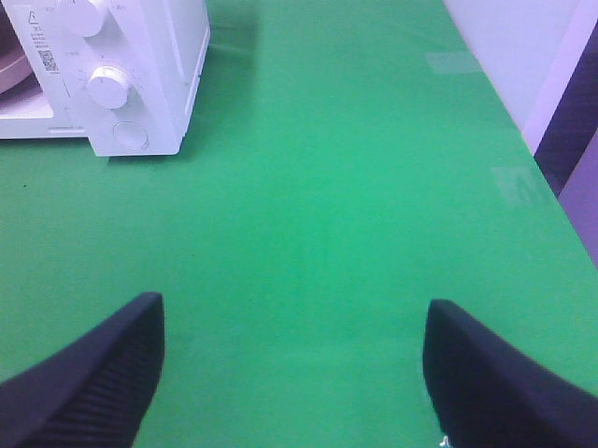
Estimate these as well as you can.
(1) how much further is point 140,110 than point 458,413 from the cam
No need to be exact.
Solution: 366 millimeters.
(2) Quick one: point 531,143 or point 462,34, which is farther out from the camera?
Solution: Point 462,34.
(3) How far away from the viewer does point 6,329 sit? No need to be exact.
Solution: 393 millimeters.
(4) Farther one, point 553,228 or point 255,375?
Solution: Point 553,228.
